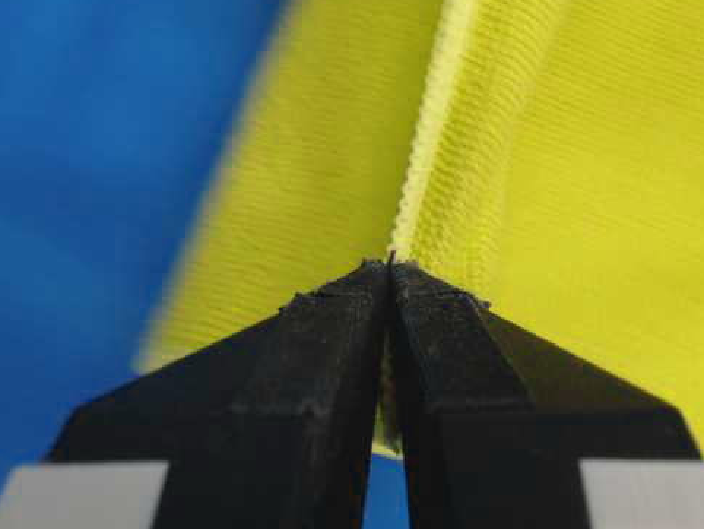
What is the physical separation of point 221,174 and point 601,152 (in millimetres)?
94

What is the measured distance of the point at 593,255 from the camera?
22.4cm

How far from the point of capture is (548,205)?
0.740ft

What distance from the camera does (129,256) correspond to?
234 millimetres

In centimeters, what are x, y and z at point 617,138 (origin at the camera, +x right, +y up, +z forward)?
(6.5, 3.1, 22.7)

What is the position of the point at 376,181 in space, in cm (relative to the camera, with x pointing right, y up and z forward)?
(0.6, 2.0, 22.6)

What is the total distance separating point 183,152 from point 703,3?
136 millimetres

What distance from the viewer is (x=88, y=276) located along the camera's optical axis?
23.4 cm

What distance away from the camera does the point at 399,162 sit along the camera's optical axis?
226 millimetres

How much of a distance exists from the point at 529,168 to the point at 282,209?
0.061 m

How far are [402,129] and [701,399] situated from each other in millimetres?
98

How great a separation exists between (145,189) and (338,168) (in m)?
0.050

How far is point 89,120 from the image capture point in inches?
9.38

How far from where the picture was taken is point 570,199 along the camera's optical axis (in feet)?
0.741

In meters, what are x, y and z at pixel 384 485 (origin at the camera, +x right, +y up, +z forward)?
(0.008, -0.053, 0.224)

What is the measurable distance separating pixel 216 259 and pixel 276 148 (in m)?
0.031

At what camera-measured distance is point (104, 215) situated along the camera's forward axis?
23.6 cm

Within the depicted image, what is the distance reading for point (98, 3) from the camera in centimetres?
24.1
